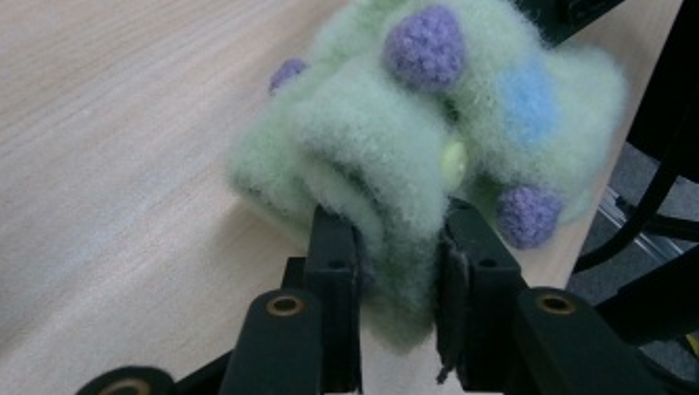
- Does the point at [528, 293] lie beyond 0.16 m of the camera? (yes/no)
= No.
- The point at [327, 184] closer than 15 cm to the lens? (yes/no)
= Yes.
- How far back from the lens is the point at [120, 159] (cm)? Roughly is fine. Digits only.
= 12
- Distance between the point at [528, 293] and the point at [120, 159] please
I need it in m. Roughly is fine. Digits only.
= 0.10
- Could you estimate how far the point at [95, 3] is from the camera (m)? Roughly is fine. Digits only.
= 0.13
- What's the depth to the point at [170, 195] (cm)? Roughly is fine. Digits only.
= 12
